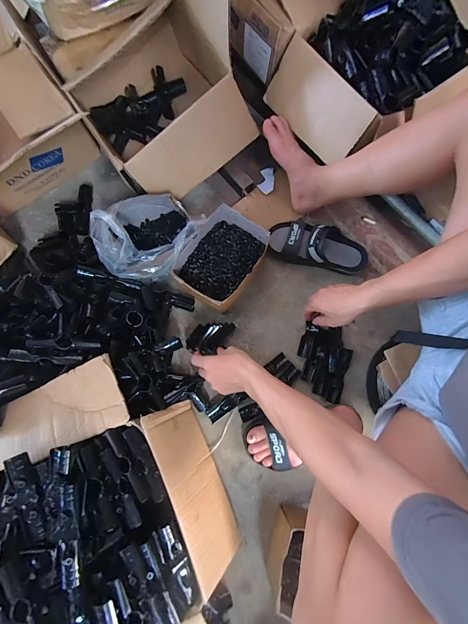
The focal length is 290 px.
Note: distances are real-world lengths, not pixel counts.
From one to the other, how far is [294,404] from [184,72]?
35.41 inches

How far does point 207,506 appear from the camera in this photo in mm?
548

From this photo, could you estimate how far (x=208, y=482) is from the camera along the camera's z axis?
1.897 ft

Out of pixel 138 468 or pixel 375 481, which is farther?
pixel 138 468

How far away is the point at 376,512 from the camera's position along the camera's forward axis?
27.2cm

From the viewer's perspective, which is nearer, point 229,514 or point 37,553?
point 37,553

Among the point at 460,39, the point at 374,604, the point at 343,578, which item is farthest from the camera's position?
the point at 460,39

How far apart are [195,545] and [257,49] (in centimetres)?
107.1

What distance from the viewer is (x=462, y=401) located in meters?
0.346

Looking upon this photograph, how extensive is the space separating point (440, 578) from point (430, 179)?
22.14 inches

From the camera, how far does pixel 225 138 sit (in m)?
0.684

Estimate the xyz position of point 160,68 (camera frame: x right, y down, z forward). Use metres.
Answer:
(-0.200, -0.659, 0.780)

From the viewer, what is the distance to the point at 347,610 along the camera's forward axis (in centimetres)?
25.6

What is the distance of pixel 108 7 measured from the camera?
67.1cm

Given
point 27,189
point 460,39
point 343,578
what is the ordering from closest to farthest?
1. point 343,578
2. point 460,39
3. point 27,189

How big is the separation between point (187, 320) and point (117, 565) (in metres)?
0.451

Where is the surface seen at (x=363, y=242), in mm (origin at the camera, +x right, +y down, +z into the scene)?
(339, -183, 756)

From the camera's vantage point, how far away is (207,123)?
653mm

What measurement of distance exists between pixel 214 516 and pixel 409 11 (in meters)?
0.999

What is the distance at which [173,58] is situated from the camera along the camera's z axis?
77.0 centimetres

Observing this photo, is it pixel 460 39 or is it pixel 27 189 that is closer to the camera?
pixel 460 39

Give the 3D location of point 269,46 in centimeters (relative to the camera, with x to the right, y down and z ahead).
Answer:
(8.3, -62.3, 67.6)

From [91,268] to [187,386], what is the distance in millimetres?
324
